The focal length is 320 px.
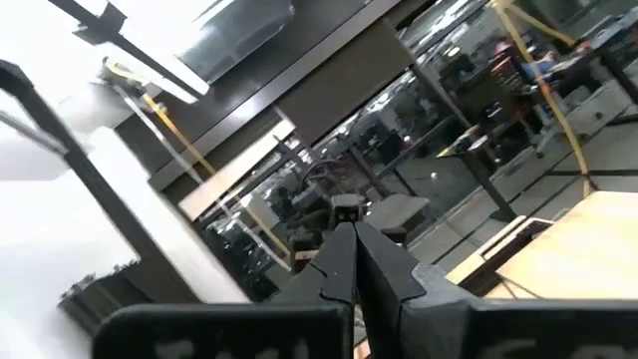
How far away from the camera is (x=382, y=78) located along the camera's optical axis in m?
3.76

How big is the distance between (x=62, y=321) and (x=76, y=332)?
0.13 metres

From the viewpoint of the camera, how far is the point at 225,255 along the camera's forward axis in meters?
4.08

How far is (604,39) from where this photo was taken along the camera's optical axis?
2.24 metres

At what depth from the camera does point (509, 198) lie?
3.14 m

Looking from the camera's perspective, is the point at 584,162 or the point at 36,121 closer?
the point at 36,121

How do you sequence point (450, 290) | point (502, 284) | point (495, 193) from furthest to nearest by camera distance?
point (495, 193)
point (502, 284)
point (450, 290)

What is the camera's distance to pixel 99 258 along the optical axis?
9.679 ft

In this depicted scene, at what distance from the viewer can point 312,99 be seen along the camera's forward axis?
3.85 meters

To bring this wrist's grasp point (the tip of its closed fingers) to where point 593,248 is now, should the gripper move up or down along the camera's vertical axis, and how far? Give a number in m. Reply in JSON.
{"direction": "down", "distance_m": 0.067}

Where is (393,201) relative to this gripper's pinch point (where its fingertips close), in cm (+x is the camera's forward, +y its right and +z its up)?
(133.6, 28.3, -7.8)

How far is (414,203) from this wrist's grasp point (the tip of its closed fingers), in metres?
1.16

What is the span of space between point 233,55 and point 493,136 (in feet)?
8.87

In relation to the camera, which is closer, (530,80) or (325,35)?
(530,80)

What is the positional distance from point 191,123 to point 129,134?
2.713 feet

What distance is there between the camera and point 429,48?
3.75 metres

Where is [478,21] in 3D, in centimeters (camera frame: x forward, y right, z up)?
(366.8, 171.4, 180.8)

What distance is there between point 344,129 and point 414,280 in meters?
3.91

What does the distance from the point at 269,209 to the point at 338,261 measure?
4.06 m

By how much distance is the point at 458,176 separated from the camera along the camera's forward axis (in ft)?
12.80

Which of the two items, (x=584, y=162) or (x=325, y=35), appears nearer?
(x=584, y=162)

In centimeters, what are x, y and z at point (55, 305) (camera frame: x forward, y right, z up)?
(243.3, -206.1, -94.9)

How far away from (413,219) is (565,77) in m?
2.08

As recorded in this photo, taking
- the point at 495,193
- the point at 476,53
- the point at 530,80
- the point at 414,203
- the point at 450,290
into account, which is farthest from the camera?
the point at 476,53

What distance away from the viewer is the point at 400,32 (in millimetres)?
3749

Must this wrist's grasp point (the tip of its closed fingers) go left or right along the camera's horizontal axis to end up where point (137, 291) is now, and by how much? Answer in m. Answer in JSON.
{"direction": "left", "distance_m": 1.692}

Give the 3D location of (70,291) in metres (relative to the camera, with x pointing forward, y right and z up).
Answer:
(2.562, -2.052, -0.889)
